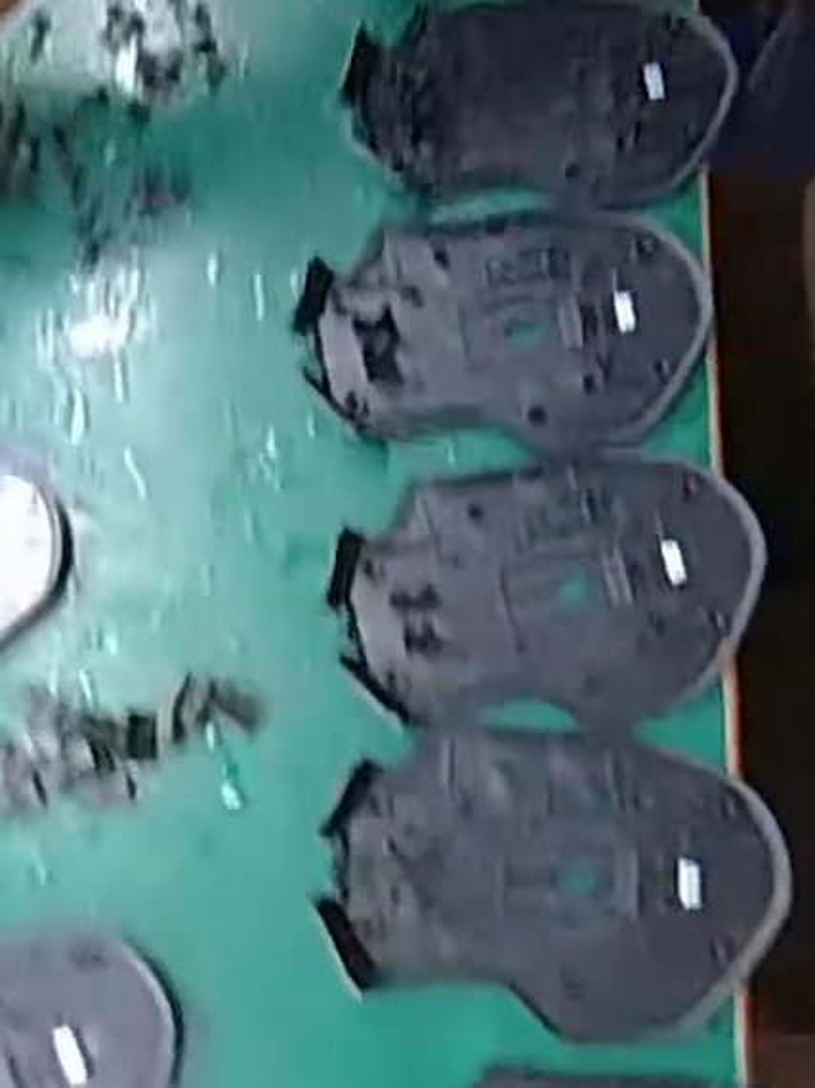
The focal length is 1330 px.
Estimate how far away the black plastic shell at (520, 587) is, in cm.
36.5
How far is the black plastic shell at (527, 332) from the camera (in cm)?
38.7
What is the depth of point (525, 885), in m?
0.34
